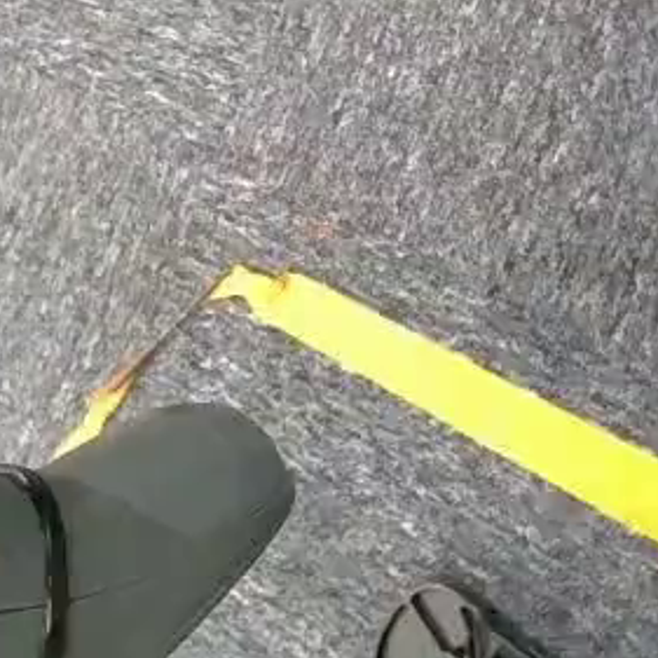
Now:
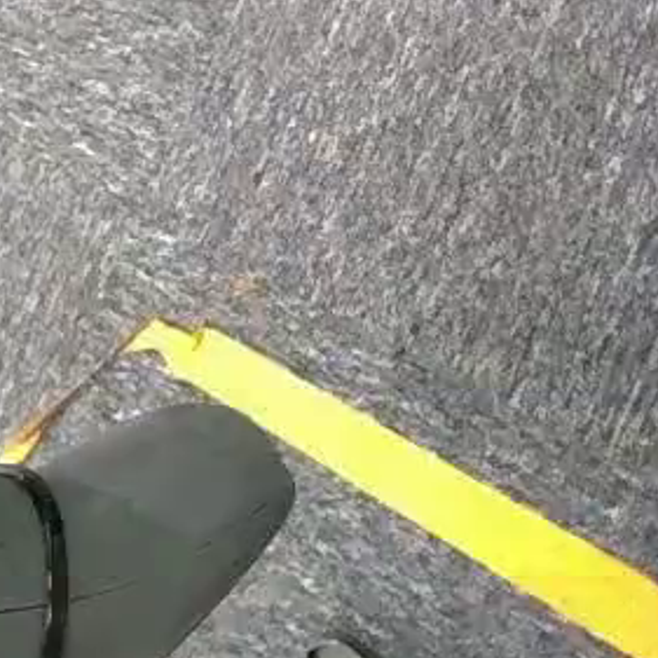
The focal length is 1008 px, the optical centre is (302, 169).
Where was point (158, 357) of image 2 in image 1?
[243, 303]
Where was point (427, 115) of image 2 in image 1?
[512, 43]
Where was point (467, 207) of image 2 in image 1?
[559, 136]
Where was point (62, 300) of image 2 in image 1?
[143, 250]
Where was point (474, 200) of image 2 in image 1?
[566, 128]
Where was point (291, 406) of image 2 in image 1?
[381, 349]
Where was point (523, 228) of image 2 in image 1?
[620, 156]
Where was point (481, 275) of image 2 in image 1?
[576, 206]
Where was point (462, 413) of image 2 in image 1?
[562, 350]
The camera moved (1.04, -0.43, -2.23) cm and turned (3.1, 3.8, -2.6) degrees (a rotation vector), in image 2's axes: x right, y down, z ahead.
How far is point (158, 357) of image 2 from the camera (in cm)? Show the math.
In image 1: (243, 303)
Lens distortion: small
Corrected for the turn = (243, 303) rotated by (-3.1, -3.8, 2.6) degrees = (167, 356)
Disparity in x = 167 − 158 = 9 px, too small to triangulate
Depth ≈ 73.2 cm
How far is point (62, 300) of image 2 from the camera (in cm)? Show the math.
In image 1: (143, 250)
Lens distortion: small
Corrected for the turn = (143, 250) rotated by (-3.1, -3.8, 2.6) degrees = (68, 298)
Disparity in x = 68 − 62 = 6 px, too small to triangulate
Depth ≈ 79.1 cm
